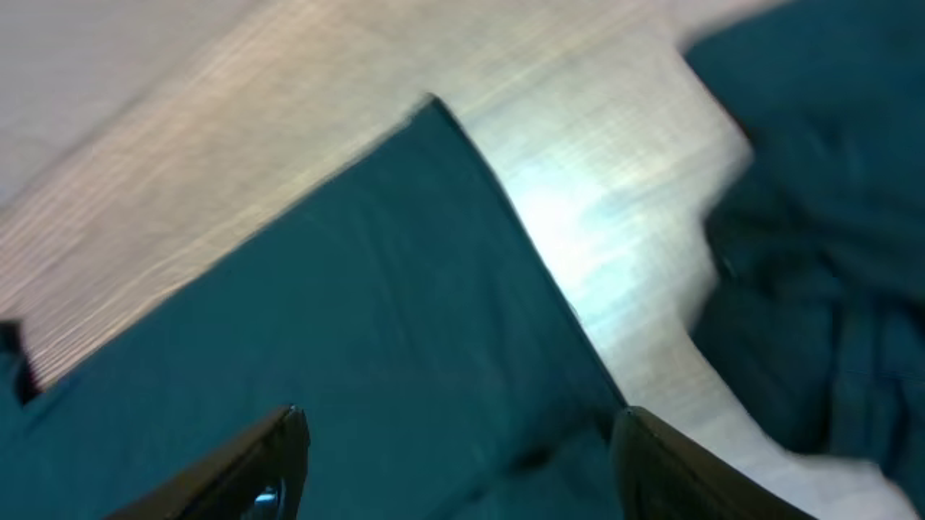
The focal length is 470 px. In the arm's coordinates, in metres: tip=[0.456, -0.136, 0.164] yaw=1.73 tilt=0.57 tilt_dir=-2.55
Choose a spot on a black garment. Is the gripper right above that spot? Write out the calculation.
Black garment: pixel (811, 327)
Spot straight below the gripper: (540, 346)
Gap right in the picture ~ 0.127 m
Gap up in the picture ~ 0.013 m
Picture right, in the arm's axes = (cos(yaw), sin(yaw)) = (cos(1.73), sin(1.73)) = (-0.159, 0.987)
Picture up, in the arm's axes = (-sin(yaw), cos(yaw)) = (-0.987, -0.159)
Move = gap right * picture right + gap up * picture up = 0.127 * (-0.159, 0.987) + 0.013 * (-0.987, -0.159) = (-0.033, 0.123) m
New position = tip + move = (0.456, -0.136) + (-0.033, 0.123) = (0.423, -0.013) m
Length of the move = sqrt((-0.033)**2 + 0.123**2) = 0.127 m
Lined up (within 0.02 m)? 0.127 >= 0.02, so no
